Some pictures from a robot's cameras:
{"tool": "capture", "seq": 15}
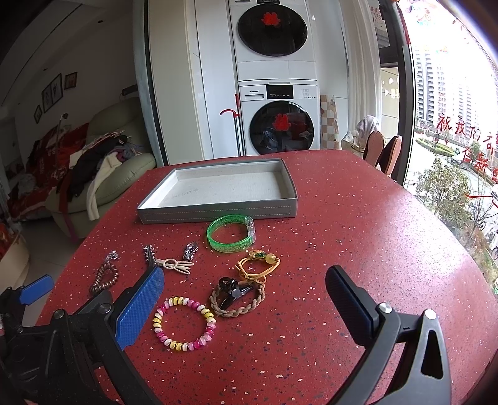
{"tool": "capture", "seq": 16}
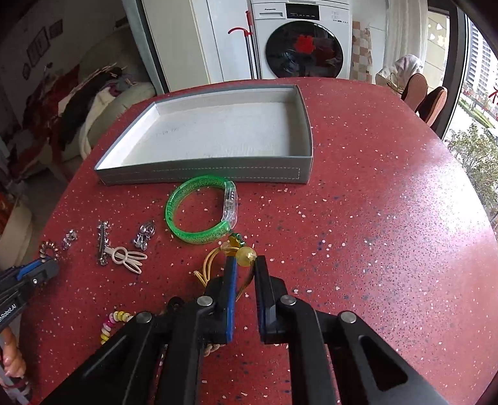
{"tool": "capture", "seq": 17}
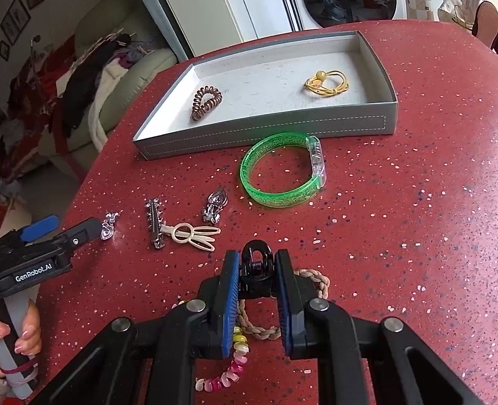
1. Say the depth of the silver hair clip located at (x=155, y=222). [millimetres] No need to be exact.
219 millimetres
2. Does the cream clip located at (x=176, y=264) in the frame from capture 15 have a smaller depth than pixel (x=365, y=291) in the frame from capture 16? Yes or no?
No
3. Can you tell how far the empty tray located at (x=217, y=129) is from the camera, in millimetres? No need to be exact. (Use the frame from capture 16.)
282 millimetres
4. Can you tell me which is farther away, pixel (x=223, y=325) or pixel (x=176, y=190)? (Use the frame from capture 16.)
Pixel (x=176, y=190)
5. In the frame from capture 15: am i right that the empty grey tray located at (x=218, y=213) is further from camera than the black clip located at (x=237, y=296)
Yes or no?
Yes
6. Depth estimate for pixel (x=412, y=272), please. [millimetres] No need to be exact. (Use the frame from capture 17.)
129 millimetres
